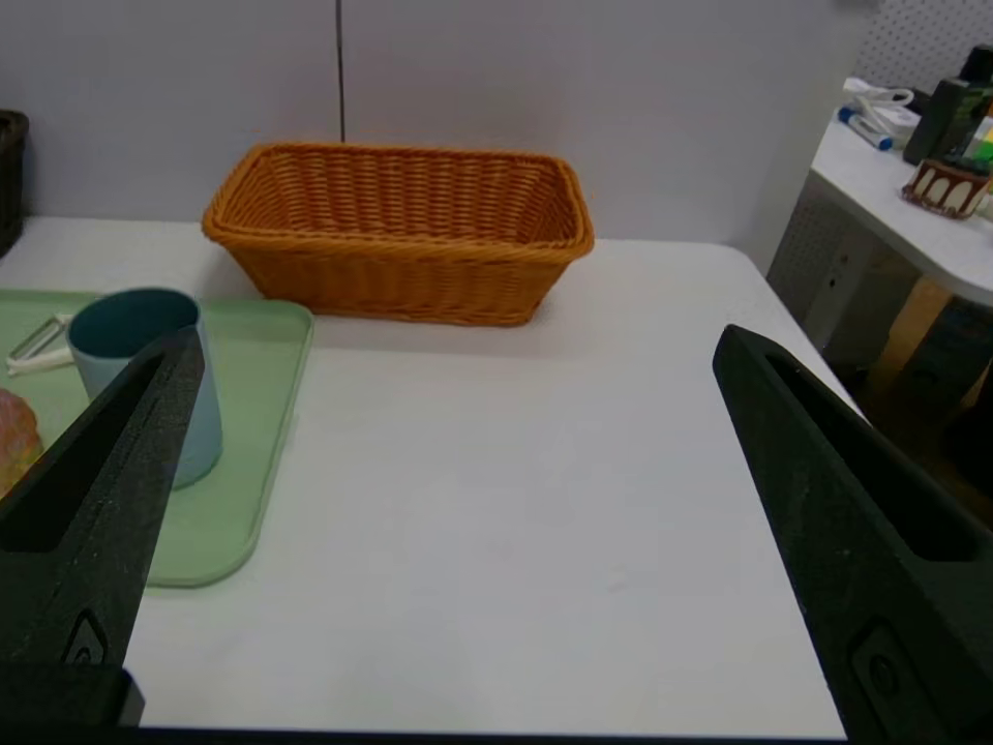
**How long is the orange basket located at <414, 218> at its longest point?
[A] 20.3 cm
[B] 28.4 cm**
[B] 28.4 cm

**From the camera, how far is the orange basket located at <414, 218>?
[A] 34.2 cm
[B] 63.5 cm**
[B] 63.5 cm

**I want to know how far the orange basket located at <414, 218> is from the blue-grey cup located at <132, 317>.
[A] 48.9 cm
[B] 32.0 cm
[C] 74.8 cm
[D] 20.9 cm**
[B] 32.0 cm

